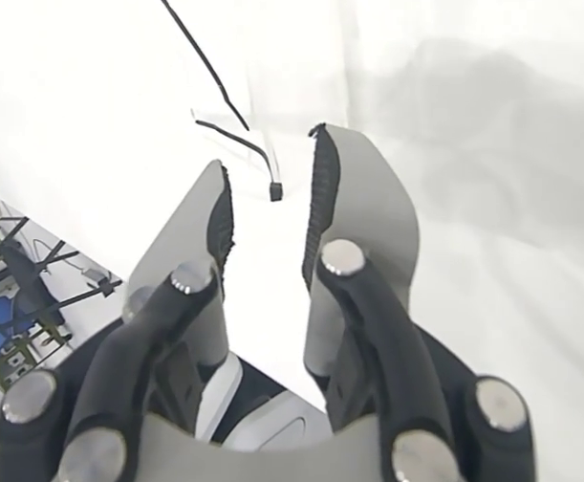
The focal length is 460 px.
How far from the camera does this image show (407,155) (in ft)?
0.480

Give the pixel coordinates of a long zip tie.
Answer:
(171,8)

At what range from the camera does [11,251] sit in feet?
8.875

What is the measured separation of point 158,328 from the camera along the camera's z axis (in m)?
0.082

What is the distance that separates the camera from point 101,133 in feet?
0.896

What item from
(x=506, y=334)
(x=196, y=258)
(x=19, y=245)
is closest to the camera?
(x=196, y=258)

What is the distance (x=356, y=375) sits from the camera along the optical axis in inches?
3.05

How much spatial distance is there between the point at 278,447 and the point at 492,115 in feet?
1.949

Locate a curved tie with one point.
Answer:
(267,166)

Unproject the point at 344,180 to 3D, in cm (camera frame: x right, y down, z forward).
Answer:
(1.3, -1.6, 10.4)

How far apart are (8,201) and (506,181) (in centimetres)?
58.6

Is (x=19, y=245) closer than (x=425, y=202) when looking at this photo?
No

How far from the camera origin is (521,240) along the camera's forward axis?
0.140m

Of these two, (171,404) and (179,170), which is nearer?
(171,404)

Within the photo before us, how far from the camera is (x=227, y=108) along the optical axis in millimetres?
187

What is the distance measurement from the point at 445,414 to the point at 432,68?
0.096 m

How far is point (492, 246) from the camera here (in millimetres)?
148

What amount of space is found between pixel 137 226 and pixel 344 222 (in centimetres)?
25.3

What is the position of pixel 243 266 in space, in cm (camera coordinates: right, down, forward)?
(-2.7, 1.2, 25.5)
